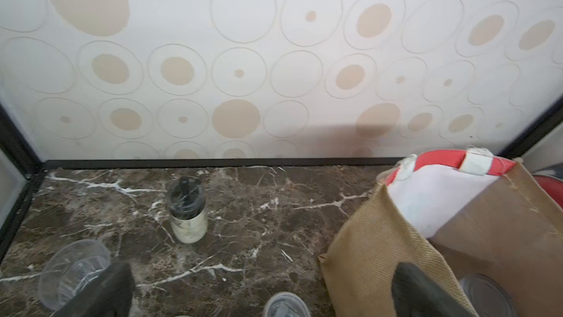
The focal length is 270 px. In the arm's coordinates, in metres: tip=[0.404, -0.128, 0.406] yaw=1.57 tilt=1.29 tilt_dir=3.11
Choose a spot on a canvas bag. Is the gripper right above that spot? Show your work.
Canvas bag: at (359, 279)
Going straight down, the gripper lands: below the picture
Error right in the picture ≈ 0.169 m
Error up in the picture ≈ 0.098 m
Picture right, in the arm's axes = (cos(yaw), sin(yaw)) = (cos(1.57), sin(1.57)) = (0.001, 1.000)
Picture up, in the arm's axes = (-sin(yaw), cos(yaw)) = (-1.000, 0.001)
Move = error right × picture right + error up × picture up = 0.169 × (0.001, 1.000) + 0.098 × (-1.000, 0.001) = (-0.098, 0.169) m
Target = tip + move = (0.404, -0.128) + (-0.098, 0.169) = (0.306, 0.041) m
Distance to move = √((-0.098)² + 0.169²) = 0.195 m
Lined up (within 0.02 m)? 0.195 ≥ 0.02, so no
